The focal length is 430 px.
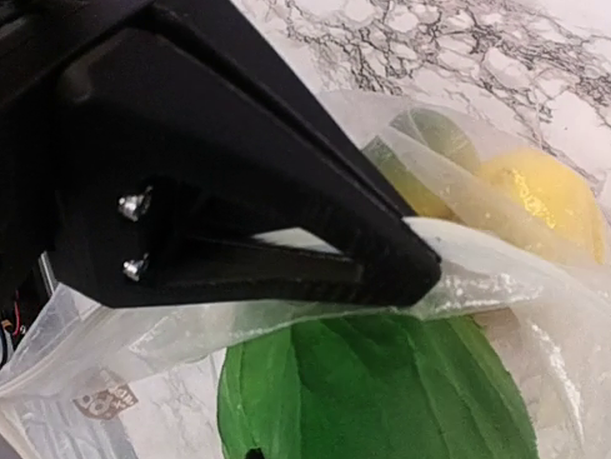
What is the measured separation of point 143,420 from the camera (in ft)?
0.904

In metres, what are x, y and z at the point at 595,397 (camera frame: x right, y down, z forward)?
(0.146, 0.080, 0.170)

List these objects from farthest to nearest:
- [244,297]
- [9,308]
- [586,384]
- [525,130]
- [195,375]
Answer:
[9,308]
[195,375]
[525,130]
[586,384]
[244,297]

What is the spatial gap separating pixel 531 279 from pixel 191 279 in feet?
0.241

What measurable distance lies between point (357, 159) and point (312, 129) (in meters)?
0.011

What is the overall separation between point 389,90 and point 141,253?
0.242m

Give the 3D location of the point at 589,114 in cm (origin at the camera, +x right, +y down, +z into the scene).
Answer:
(17.4, -7.1, 21.9)

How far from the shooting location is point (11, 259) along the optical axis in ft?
0.225

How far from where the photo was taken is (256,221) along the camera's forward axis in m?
0.102

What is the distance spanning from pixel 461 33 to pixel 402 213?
253mm

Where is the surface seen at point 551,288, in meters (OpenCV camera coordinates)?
(0.052, 0.012, 0.080)

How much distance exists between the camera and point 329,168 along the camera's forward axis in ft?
0.247

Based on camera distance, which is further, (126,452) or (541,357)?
(126,452)

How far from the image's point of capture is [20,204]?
58mm

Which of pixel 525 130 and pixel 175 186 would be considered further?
pixel 525 130

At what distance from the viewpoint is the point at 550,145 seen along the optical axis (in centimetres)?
22.5

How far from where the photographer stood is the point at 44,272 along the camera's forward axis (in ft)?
1.266

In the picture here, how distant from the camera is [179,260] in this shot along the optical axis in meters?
0.096

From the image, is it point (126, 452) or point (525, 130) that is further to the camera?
point (126, 452)

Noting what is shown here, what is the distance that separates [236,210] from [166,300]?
2.7 cm

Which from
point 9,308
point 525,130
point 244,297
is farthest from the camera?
point 9,308

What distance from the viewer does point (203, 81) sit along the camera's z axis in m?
0.065

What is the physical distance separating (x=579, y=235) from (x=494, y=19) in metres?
0.200
